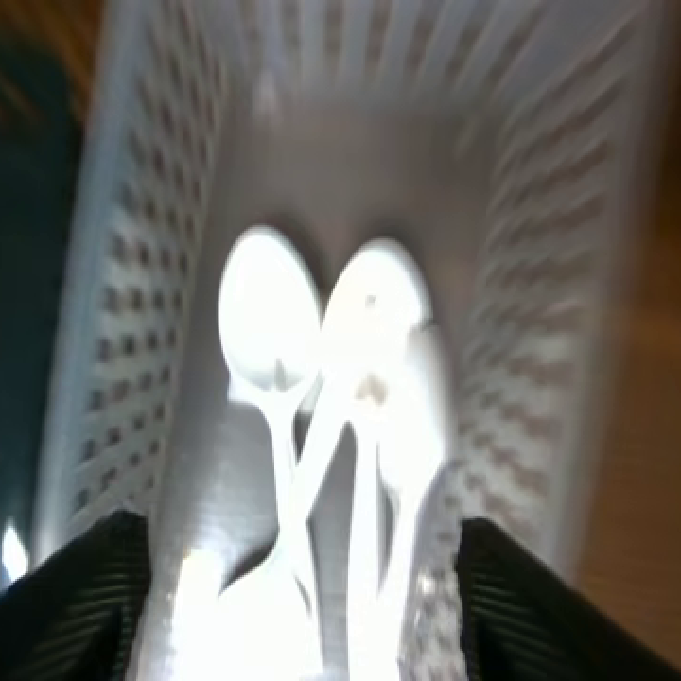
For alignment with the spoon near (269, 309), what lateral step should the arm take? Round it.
That's 1 cm to the left.
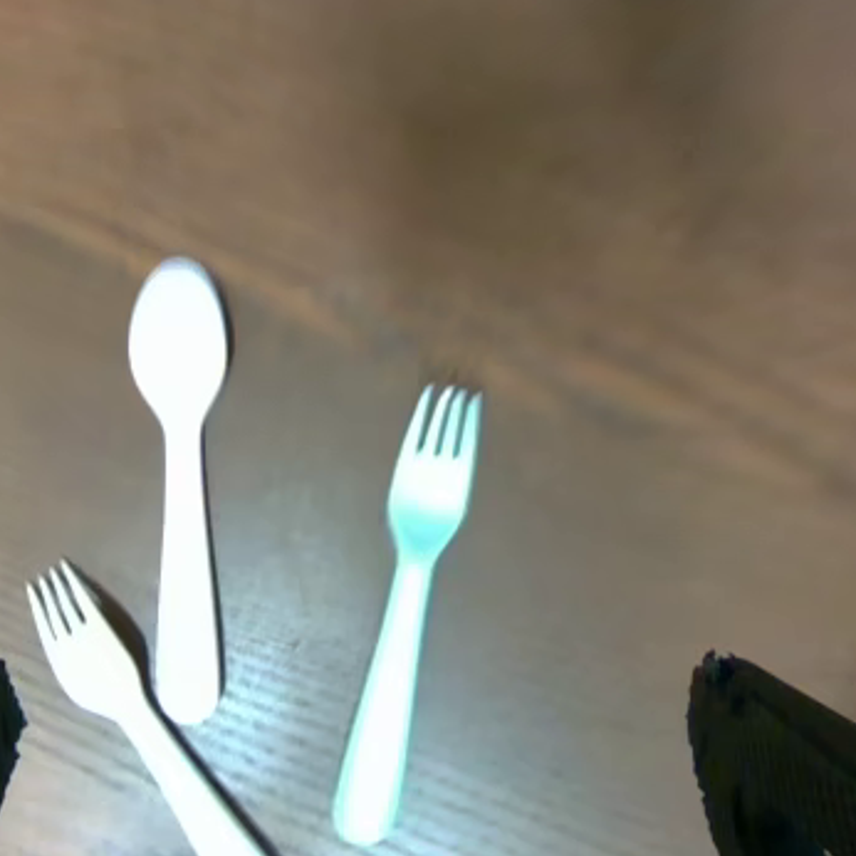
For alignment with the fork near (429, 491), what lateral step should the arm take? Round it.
That's 3 cm to the right.
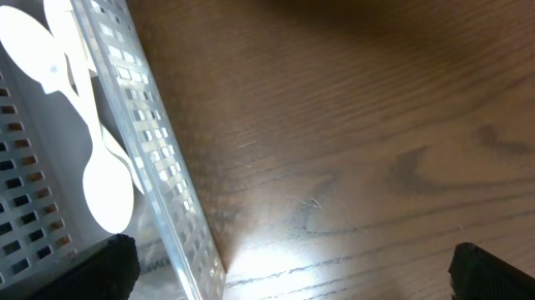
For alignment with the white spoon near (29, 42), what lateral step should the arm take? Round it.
That's 19 cm to the left.
